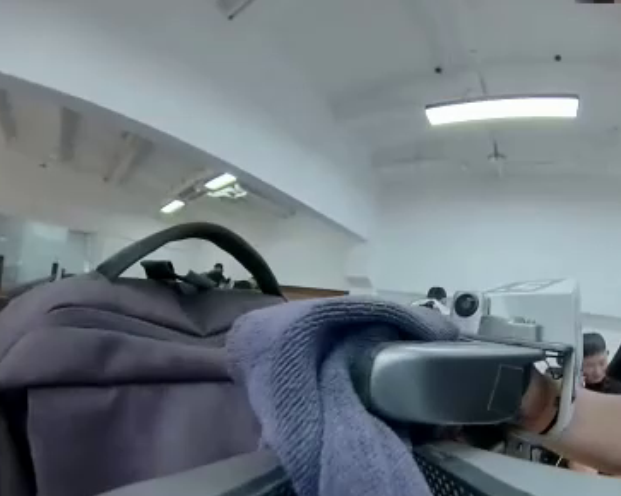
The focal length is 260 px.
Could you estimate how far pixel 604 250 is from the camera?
1.776 m

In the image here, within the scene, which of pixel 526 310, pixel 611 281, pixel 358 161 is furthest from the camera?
pixel 358 161

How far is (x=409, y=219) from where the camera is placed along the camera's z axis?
11.242 ft

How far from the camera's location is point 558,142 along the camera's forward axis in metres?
2.011

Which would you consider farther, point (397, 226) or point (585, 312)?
point (397, 226)

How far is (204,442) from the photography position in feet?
0.418

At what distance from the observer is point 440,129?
8.887 ft

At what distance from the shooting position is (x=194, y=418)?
135 mm

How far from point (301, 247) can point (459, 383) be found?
457.6cm

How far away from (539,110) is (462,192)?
164.4cm

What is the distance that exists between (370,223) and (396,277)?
2.824ft

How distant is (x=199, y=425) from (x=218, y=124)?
2.348 m

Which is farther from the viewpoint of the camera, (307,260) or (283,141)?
(307,260)

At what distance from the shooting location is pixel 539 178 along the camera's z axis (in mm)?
2441

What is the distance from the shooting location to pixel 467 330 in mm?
148

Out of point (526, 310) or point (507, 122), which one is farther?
point (507, 122)

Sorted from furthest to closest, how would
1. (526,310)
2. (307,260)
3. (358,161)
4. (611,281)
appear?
1. (307,260)
2. (358,161)
3. (611,281)
4. (526,310)

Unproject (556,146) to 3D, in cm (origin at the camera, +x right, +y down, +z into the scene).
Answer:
(254.3, -131.6, 205.6)

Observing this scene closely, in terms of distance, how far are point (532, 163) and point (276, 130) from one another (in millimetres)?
2854

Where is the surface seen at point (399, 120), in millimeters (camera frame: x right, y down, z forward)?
(944, -1507, 2839)

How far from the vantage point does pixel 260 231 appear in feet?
17.706

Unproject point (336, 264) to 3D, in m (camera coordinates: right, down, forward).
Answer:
(0.396, 0.248, 4.096)

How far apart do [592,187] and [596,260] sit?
91.8 centimetres
